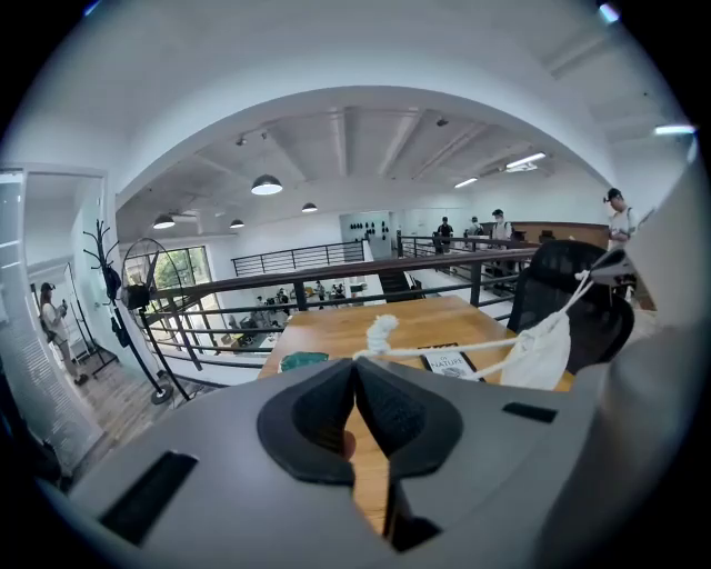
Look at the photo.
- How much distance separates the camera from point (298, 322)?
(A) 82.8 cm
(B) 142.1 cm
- A
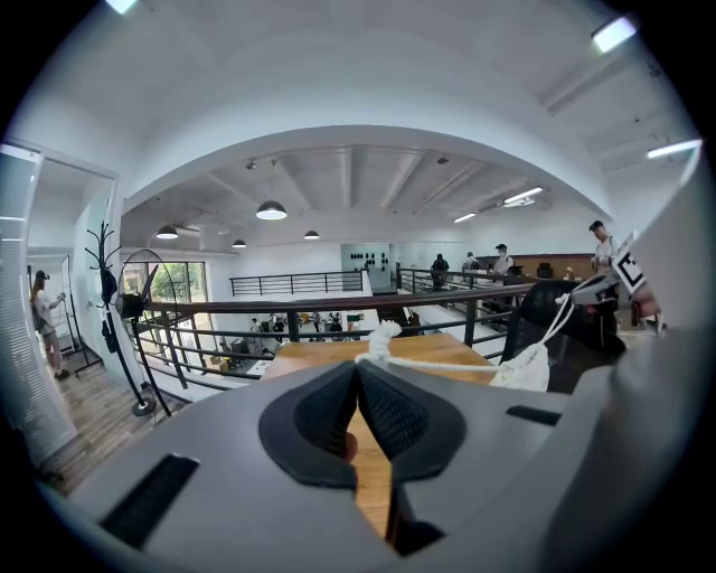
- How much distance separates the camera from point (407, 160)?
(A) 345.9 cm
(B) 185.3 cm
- A
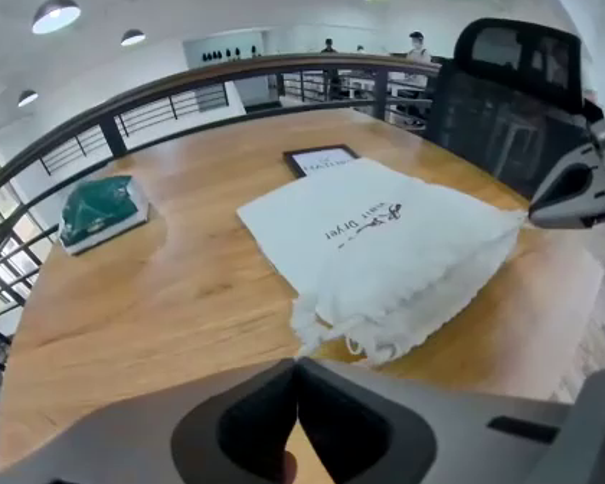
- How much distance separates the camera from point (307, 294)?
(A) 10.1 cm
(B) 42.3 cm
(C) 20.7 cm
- C
